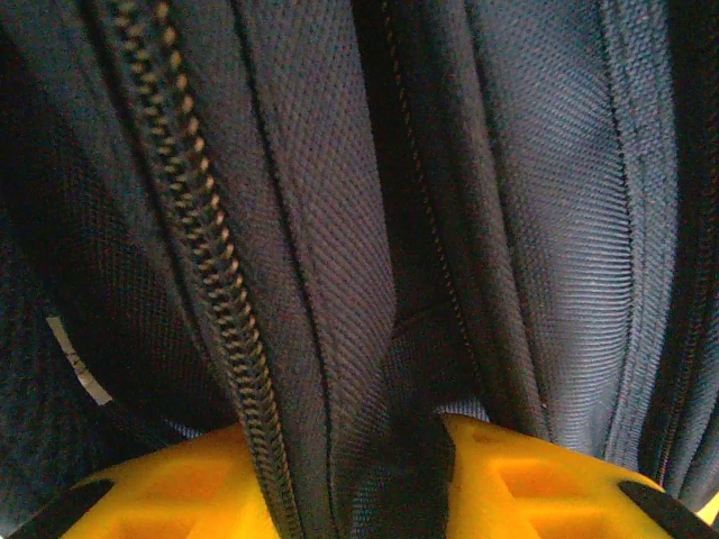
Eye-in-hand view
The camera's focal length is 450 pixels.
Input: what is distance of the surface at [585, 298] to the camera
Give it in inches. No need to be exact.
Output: The surface at [585, 298] sits about 3 in away.
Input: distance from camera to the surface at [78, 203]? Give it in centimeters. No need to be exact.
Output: Its depth is about 7 cm.
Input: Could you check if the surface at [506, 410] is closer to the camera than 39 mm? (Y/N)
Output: N
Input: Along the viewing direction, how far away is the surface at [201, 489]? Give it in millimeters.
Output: The surface at [201, 489] sits about 62 mm away.
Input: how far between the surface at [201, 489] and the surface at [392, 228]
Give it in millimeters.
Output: Somewhere around 51 mm.
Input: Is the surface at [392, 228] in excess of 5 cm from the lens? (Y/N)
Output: Y
